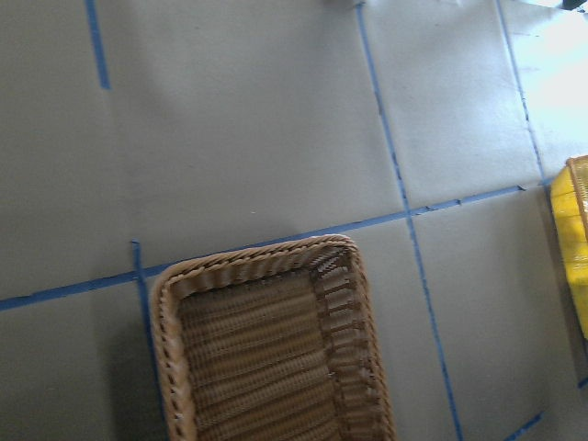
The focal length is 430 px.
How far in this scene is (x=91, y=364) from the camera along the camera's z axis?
1.339 ft

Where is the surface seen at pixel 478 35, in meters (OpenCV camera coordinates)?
(0.361, -0.369, 0.837)

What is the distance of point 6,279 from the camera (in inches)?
15.32

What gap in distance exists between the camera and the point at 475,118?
0.786 metres

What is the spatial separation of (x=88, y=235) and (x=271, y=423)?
28.4cm

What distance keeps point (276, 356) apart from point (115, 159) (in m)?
0.284

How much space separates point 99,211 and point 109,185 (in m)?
0.030

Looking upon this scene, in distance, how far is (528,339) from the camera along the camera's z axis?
0.753 meters

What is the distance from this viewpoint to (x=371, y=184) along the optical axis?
63.4 centimetres

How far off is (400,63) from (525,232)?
15.59 inches

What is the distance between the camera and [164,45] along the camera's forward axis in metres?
0.508

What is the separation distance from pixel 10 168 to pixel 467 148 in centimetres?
68.2

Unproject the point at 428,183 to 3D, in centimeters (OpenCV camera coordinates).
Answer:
(21.8, -6.5, 69.5)

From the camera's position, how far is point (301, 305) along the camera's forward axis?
0.525m

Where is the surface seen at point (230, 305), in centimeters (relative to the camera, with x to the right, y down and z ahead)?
(-7.2, 9.3, 48.0)

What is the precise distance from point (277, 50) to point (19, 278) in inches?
16.47

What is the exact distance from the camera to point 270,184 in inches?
21.54

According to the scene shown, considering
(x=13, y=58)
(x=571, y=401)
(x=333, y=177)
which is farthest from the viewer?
(x=571, y=401)

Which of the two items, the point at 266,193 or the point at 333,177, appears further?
the point at 333,177

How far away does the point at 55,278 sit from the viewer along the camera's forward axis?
0.408 meters

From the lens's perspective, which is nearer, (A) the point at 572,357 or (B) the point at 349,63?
(B) the point at 349,63

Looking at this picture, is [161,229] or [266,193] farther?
[266,193]

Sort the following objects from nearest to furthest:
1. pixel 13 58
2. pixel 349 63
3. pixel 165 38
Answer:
1. pixel 13 58
2. pixel 165 38
3. pixel 349 63
